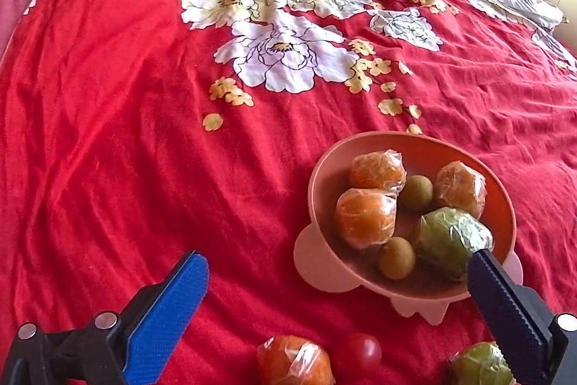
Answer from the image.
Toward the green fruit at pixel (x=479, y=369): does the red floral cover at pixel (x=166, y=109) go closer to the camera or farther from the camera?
Closer
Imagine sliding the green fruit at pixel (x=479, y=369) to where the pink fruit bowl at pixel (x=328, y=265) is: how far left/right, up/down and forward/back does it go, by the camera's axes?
Left: 8.7 centimetres, up: 5.7 centimetres and forward: 4.0 centimetres
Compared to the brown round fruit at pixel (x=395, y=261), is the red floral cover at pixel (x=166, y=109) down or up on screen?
Up
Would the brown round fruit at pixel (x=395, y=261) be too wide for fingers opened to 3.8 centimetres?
No
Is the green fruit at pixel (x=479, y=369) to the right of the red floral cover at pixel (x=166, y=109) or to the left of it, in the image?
Right
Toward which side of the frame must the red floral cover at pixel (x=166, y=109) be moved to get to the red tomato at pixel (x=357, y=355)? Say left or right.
Right
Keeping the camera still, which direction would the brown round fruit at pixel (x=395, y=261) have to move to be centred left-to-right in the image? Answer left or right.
Left
